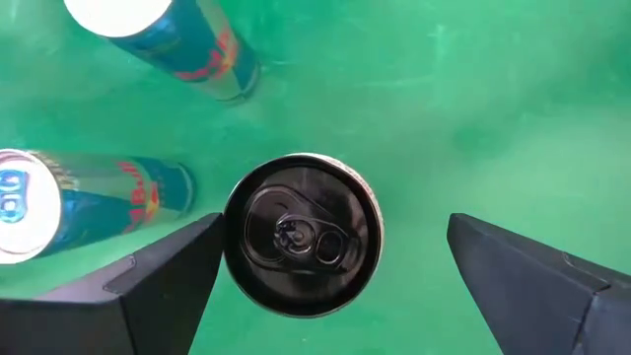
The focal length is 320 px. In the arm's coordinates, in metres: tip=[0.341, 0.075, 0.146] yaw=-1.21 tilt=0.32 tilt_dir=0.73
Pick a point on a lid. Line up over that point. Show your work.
Lid: pixel (30, 190)
Spot straight below the gripper: (345, 232)
Offset right in the picture ≈ -0.139 m
Offset up in the picture ≈ 0.011 m
Picture right, in the arm's axes = (cos(yaw), sin(yaw)) = (cos(-1.21), sin(-1.21)) = (0.353, -0.936)
Picture up, in the arm's axes = (-sin(yaw), cos(yaw)) = (0.936, 0.353)
Move = offset right × picture right + offset up × picture up = -0.139 × (0.353, -0.936) + 0.011 × (0.936, 0.353) = (-0.039, 0.134) m
Target = tip + move = (0.341, 0.075) + (-0.039, 0.134) = (0.302, 0.209) m
Length of the move = √((-0.039)² + 0.134²) = 0.140 m
Lined up before the move (within 0.02 m)? 0.140 ≥ 0.02, so no
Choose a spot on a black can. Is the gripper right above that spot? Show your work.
Black can: pixel (303, 213)
Spot straight below the gripper: (345, 232)
Offset right in the picture ≈ -0.014 m
Offset up in the picture ≈ 0.006 m
Picture right, in the arm's axes = (cos(yaw), sin(yaw)) = (cos(-1.21), sin(-1.21)) = (0.353, -0.936)
Picture up, in the arm's axes = (-sin(yaw), cos(yaw)) = (0.936, 0.353)
Move = offset right × picture right + offset up × picture up = -0.014 × (0.353, -0.936) + 0.006 × (0.936, 0.353) = (0.001, 0.015) m
Target = tip + move = (0.341, 0.075) + (0.001, 0.015) = (0.342, 0.090) m
Length of the move = √(0.001² + 0.015²) = 0.015 m
Lined up (within 0.02 m)? 0.015 < 0.02, so yes
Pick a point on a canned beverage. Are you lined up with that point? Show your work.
Canned beverage: pixel (80, 198)
Spot straight below the gripper: (345, 232)
Offset right in the picture ≈ -0.127 m
Offset up in the picture ≈ 0.005 m
Picture right, in the arm's axes = (cos(yaw), sin(yaw)) = (cos(-1.21), sin(-1.21)) = (0.353, -0.936)
Picture up, in the arm's axes = (-sin(yaw), cos(yaw)) = (0.936, 0.353)
Move = offset right × picture right + offset up × picture up = -0.127 × (0.353, -0.936) + 0.005 × (0.936, 0.353) = (-0.040, 0.121) m
Target = tip + move = (0.341, 0.075) + (-0.040, 0.121) = (0.301, 0.196) m
Length of the move = √((-0.040)² + 0.121²) = 0.127 m
Lined up (within 0.02 m)? 0.127 ≥ 0.02, so no
